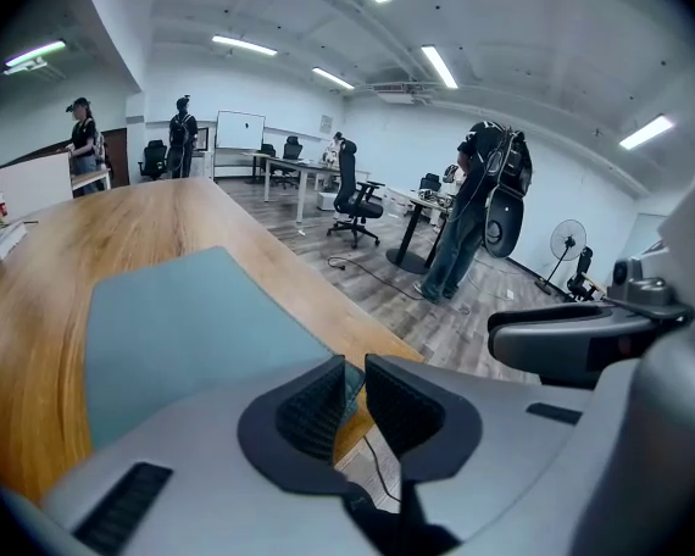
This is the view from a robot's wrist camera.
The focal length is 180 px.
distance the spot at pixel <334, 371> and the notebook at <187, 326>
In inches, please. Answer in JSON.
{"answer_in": 4.8}
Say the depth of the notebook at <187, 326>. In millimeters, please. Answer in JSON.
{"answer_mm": 118}
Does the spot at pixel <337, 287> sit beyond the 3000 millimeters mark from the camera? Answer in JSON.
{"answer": false}
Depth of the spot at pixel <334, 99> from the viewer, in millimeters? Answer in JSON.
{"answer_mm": 4161}
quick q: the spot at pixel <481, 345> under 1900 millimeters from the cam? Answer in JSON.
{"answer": true}
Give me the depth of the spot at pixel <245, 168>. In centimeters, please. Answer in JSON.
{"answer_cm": 396.1}
